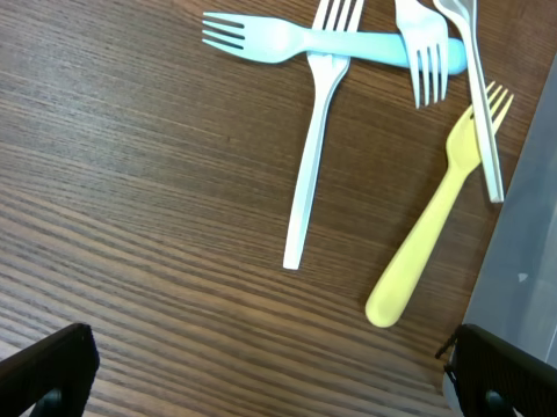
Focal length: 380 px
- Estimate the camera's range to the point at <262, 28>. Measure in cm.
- About 21.0 centimetres
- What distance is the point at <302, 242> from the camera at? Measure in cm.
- About 21.9 centimetres
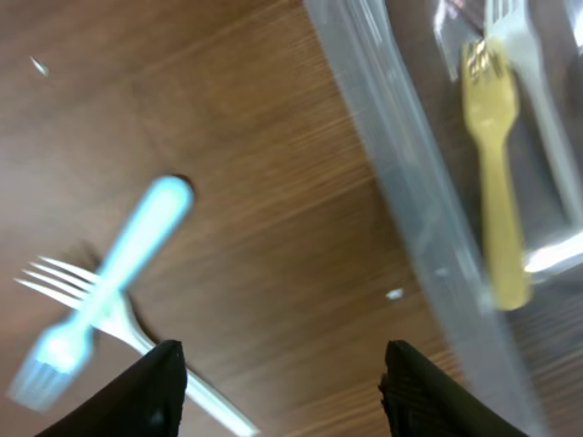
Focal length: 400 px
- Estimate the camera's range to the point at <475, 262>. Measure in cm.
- About 24.7 centimetres
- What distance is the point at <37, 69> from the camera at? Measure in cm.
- About 20.8 centimetres
